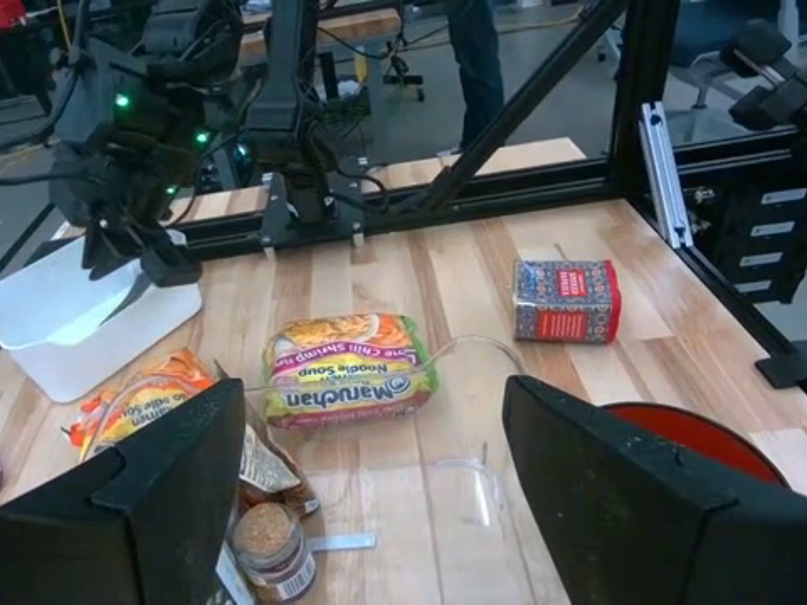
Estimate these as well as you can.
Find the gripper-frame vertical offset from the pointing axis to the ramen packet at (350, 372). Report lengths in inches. Down: 5 in.
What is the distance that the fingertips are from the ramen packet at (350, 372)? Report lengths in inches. 12 in.
